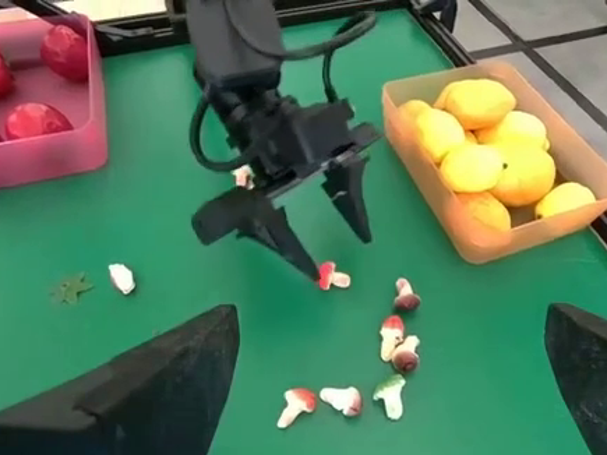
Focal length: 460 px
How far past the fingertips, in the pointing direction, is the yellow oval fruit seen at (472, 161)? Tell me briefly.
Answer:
36.9 cm.
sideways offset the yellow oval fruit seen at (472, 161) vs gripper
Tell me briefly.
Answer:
Should be 11.1 cm right.
